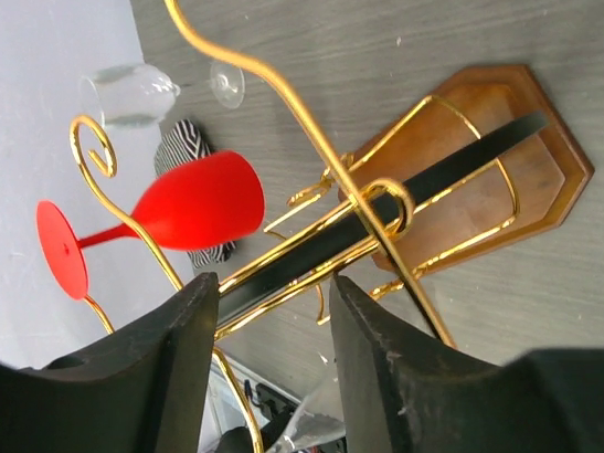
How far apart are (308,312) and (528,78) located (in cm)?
38.7

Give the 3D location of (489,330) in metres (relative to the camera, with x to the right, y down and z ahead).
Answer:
(0.172, 0.096, 0.405)

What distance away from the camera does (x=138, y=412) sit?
61 millimetres

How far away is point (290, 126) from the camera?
496 millimetres

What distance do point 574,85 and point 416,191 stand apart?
16.2cm

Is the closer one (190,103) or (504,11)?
(504,11)

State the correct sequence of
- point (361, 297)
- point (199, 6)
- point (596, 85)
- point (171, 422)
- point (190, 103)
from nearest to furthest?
point (171, 422)
point (361, 297)
point (596, 85)
point (199, 6)
point (190, 103)

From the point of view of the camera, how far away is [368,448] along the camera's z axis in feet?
0.268

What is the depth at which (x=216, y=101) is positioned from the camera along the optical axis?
22.71 inches

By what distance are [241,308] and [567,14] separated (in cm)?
27.8

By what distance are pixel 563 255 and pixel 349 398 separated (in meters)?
0.301

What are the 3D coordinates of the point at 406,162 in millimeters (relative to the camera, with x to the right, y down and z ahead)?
(95, -58, 400)

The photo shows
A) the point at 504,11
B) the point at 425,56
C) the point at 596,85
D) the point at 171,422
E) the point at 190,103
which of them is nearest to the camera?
the point at 171,422

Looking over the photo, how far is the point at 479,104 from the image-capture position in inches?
13.31

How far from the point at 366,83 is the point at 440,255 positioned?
17.3cm

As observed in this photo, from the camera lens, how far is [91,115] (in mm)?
459

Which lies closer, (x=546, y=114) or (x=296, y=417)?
(x=546, y=114)

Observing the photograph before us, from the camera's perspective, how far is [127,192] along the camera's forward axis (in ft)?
2.463

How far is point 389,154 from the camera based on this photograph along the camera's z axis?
41.1cm

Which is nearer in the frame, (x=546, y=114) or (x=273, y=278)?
(x=273, y=278)

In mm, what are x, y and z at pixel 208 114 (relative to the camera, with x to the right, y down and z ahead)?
(-132, -157, 602)

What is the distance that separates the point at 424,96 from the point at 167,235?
0.796 feet

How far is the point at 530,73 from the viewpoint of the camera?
0.312 metres
